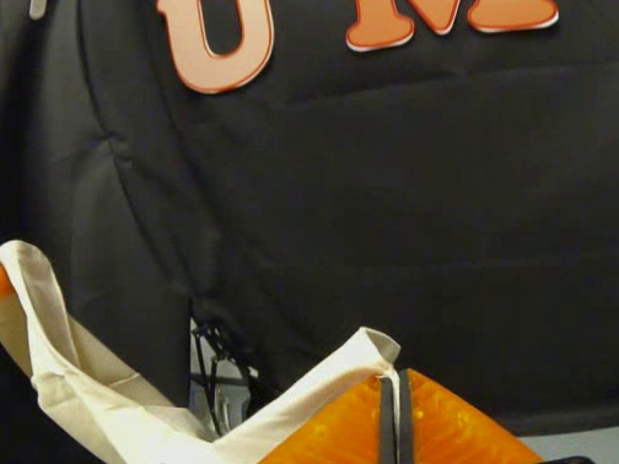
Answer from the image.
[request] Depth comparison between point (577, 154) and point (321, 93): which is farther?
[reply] Point (321, 93).
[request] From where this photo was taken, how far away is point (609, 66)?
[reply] 46.2cm.
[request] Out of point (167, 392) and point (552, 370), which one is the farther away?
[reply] Point (167, 392).
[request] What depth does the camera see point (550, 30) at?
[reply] 47.7cm.
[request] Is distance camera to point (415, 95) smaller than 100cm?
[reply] Yes.
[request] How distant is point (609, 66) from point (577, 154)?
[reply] 19.1cm.
